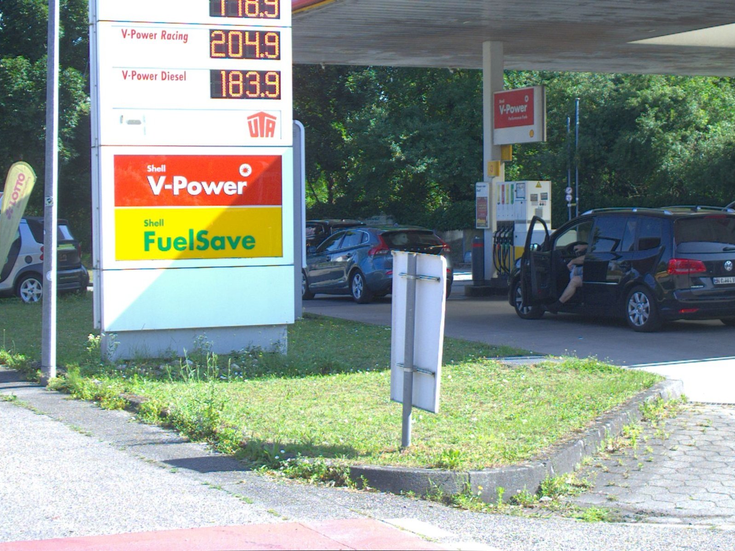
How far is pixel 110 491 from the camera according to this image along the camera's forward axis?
931cm

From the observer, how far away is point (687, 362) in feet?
56.7

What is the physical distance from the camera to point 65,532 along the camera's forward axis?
8.10 meters

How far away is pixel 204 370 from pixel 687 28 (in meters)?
15.5

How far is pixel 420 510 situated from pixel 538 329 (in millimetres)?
12400

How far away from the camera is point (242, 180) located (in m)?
15.9

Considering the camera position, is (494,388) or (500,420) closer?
(500,420)

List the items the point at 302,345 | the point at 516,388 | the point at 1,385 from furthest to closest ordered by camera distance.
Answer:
the point at 302,345 → the point at 1,385 → the point at 516,388

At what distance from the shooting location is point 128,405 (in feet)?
42.9

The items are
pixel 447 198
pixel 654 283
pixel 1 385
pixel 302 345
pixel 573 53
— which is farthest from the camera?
pixel 447 198

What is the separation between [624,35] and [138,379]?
16.7 m

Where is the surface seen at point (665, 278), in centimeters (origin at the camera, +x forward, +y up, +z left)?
(2038, -4, -384)

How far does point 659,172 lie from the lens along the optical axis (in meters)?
43.5

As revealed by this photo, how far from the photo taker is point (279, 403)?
1298 cm

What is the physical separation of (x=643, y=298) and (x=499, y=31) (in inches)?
347

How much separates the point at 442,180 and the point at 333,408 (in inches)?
1555

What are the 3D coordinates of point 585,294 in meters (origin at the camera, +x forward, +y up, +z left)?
(21.77, -0.26, -3.00)

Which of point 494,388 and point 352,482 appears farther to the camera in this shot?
point 494,388

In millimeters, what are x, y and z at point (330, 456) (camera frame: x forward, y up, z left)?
(10068, -1147, 241)

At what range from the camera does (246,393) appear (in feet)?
44.6

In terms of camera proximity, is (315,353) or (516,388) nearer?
(516,388)

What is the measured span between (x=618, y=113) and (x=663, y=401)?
1284 inches

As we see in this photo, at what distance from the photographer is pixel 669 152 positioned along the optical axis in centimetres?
4285
